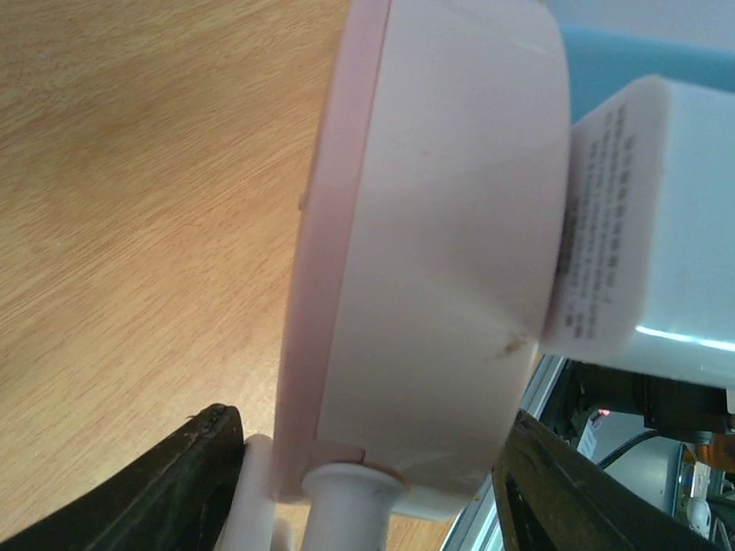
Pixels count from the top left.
**Could you figure out which of the point at (294,443) and the point at (302,86) is farther away? Reply in plain English.**
Given the point at (294,443) and the point at (302,86), the farther one from the lens is the point at (302,86).

**how far is the point at (77,440) from the point at (302,86) in real life
Use mm. Reply in plain English.**
The distance of the point at (302,86) from the point at (77,440) is about 228 mm.

**How far from the camera would you say the point at (673,416) is? Use mm. Reply in plain English.**
The camera sees the point at (673,416) at a depth of 426 mm.

**Which is farther out, the point at (433,71) or the point at (574,394)? Reply in plain English.**
Given the point at (433,71) and the point at (574,394), the farther one from the lens is the point at (574,394).

**How much distance separates the camera from the point at (77,440)? Use mm. Reply in plain English.**
Along the camera's viewing axis, the point at (77,440) is 193 mm out.

